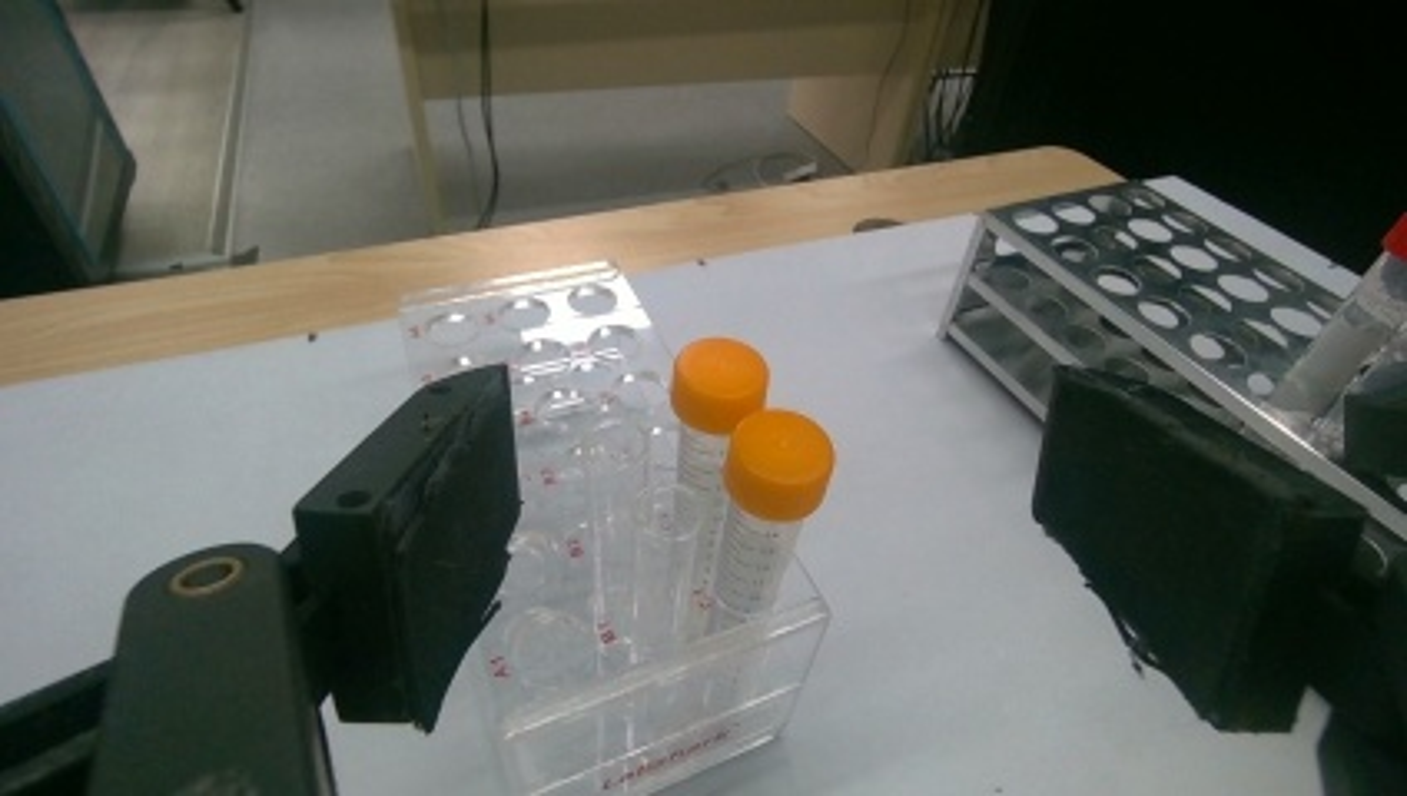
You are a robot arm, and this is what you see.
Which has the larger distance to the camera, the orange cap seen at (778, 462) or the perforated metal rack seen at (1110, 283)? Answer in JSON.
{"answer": "perforated metal rack"}
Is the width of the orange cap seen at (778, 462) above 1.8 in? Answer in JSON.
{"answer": false}
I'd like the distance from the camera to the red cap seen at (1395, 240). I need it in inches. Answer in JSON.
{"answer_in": 8}
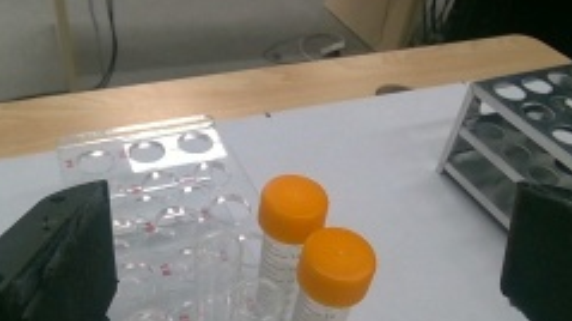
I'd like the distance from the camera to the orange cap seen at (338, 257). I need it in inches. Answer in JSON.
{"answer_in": 6}
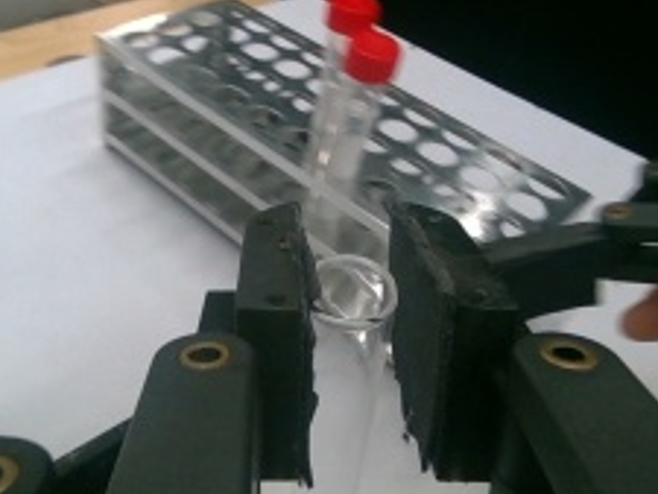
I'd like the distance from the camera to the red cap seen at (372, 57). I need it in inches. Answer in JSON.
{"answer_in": 9}
